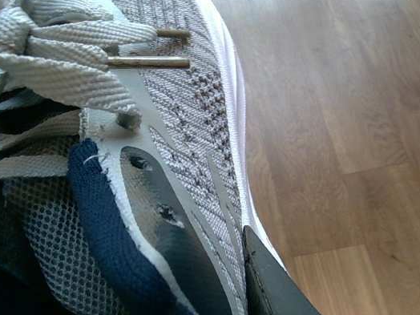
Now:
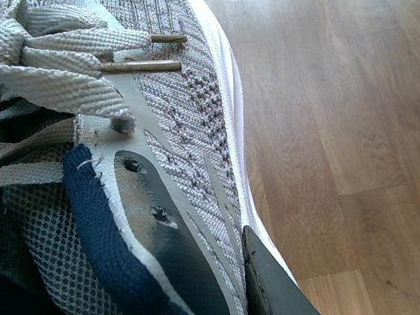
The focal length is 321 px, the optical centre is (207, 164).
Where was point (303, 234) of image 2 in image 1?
[308, 211]
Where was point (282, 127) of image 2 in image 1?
[286, 109]
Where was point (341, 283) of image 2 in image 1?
[346, 258]
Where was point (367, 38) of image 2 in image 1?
[369, 22]
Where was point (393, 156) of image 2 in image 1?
[396, 136]
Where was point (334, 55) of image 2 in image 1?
[337, 39]
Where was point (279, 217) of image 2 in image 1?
[285, 195]
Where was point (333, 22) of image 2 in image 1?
[335, 7]
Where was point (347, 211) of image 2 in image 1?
[351, 188]
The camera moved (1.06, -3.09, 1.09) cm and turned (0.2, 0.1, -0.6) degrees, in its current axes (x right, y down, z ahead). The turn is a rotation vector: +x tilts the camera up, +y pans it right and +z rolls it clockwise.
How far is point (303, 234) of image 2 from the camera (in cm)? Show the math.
Match in image 1: (308, 211)
Lens distortion: small
Corrected for the turn = (308, 211) rotated by (-0.2, -0.1, 0.6) degrees = (307, 213)
Parallax in y = 213 - 234 = -21 px
Pixels from centre = 213 - 164 = 49 px
Depth = (focal length × move down - pixels from centre × move ahead) / parallax = (321 × (-3.09) - 49 × 1.09) / (-21) = (-991.89 - 53.41) / (-21) = -1045.3 / (-21) = 49.8 cm
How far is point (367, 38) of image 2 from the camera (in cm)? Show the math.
Match in image 1: (369, 22)
Lens distortion: small
Corrected for the turn = (369, 22) rotated by (-0.2, -0.1, 0.6) degrees = (370, 25)
Parallax in y = 25 - 38 = -13 px
Pixels from centre = 25 - 164 = -139 px
Depth = (focal length × move down - pixels from centre × move ahead) / parallax = (321 × (-3.09) - (-139) × 1.09) / (-13) = (-991.89 - (-151.51)) / (-13) = -840.38 / (-13) = 64.6 cm
